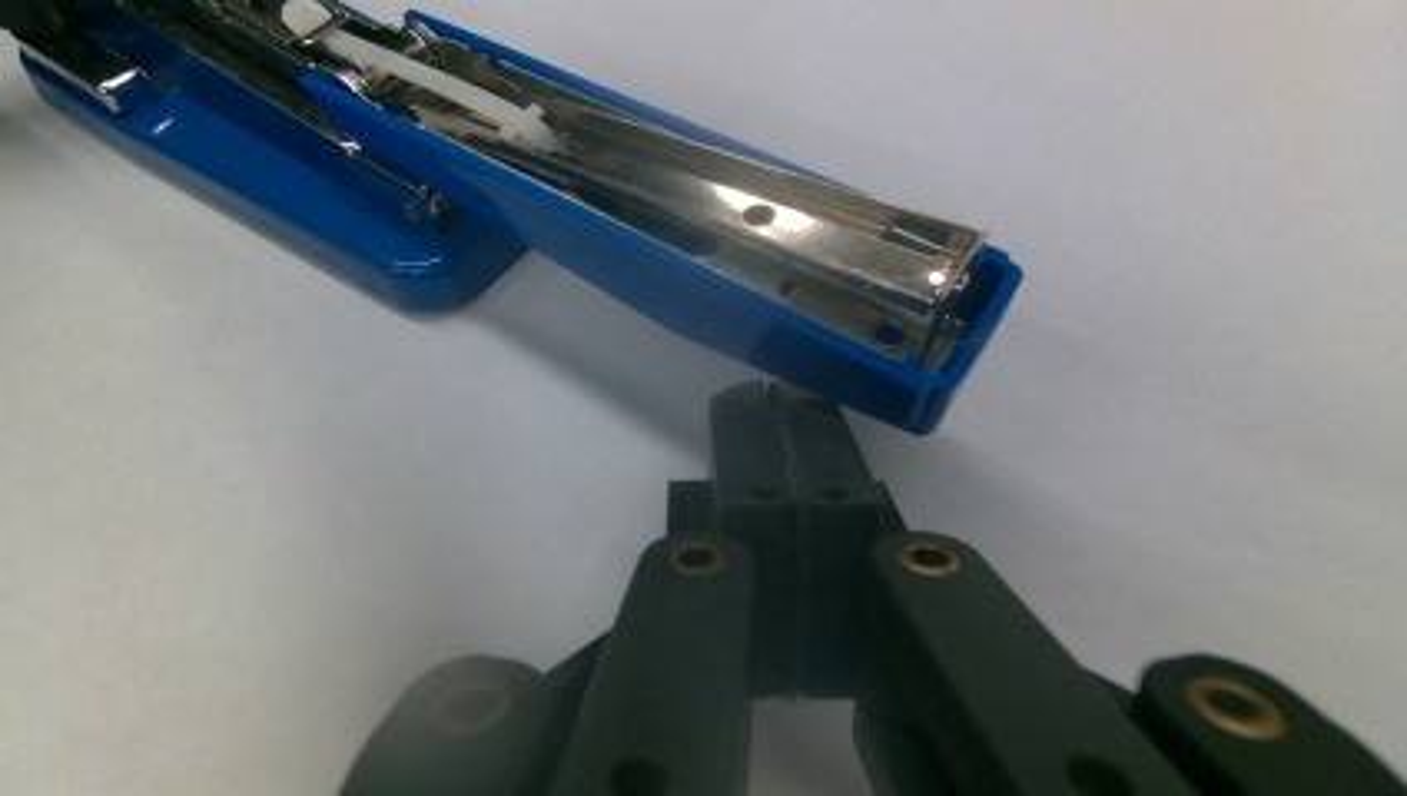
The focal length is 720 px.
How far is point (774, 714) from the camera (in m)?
0.093
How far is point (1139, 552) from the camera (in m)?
0.107
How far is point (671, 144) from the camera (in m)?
0.103
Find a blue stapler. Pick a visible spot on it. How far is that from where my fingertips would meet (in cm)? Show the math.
Where the fingertips would meet: pixel (759, 439), depth ~ 11.2 cm
Blue stapler: pixel (413, 150), depth ~ 11.4 cm
Ahead = object depth - fingertip depth = 11.4 - 11.2 = 0.2 cm
Right of the fingertips ~ -5.5 cm
Down from the fingertips ~ -4.6 cm
Straight-line distance = sqrt(ahead**2 + right**2 + down**2) = sqrt(0.2**2 + (-5.5)**2 + (-4.6)**2) = 7.2 cm
